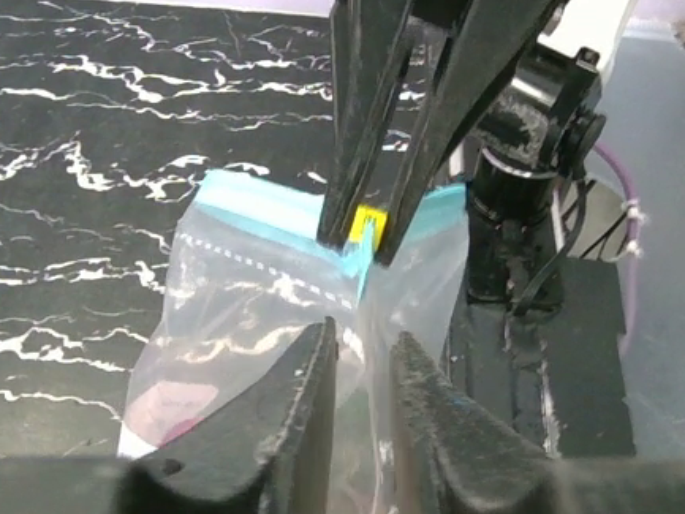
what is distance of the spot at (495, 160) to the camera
Depth: 47.5 centimetres.
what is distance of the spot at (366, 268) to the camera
Depth: 16.9 centimetres.
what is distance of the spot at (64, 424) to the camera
Depth: 42.2 centimetres.
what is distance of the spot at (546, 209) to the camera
Depth: 51.7 centimetres.
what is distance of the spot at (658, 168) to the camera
Depth: 57.9 centimetres.
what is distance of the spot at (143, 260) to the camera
Depth: 50.1 centimetres.
